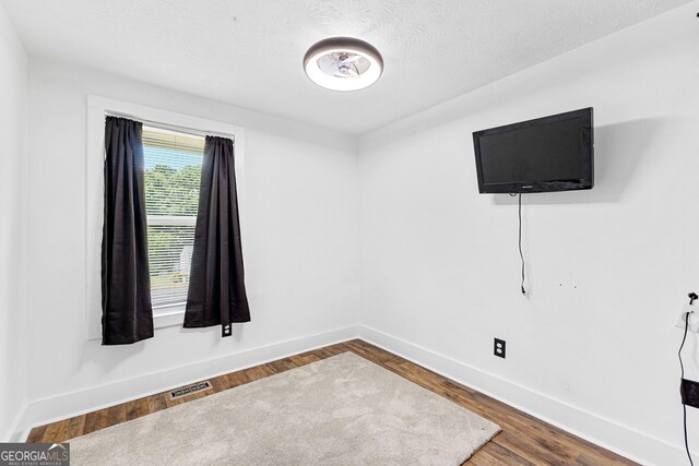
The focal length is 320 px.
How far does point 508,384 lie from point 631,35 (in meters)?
2.29

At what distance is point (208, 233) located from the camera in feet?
8.74

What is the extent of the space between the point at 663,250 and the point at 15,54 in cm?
366

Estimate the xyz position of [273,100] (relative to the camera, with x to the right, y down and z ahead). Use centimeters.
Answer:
(-65, -113, 275)

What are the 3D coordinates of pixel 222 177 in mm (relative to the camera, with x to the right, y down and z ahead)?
(-1072, -469, 2711)

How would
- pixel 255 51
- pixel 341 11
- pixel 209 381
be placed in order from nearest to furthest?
pixel 341 11, pixel 255 51, pixel 209 381

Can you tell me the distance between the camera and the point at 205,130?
2697mm

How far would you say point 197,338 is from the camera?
266 centimetres

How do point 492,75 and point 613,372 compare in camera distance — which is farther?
point 492,75

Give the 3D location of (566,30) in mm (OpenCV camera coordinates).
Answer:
(1208, -1132, 1793)

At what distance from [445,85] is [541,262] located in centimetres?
147

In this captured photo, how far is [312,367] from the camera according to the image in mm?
2879

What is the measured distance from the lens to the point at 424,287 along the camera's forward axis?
298 centimetres

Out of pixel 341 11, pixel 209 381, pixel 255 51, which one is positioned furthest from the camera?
pixel 209 381

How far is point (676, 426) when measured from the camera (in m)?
1.64

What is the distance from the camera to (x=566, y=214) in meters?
2.04

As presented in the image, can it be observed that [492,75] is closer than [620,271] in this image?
No

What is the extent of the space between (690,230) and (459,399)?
1.70 meters

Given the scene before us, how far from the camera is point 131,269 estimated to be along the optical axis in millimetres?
2277

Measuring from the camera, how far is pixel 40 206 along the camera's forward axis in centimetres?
206

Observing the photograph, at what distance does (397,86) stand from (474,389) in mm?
2423

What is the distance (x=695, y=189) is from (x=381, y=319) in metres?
2.57

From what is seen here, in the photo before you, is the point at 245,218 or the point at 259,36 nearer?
the point at 259,36
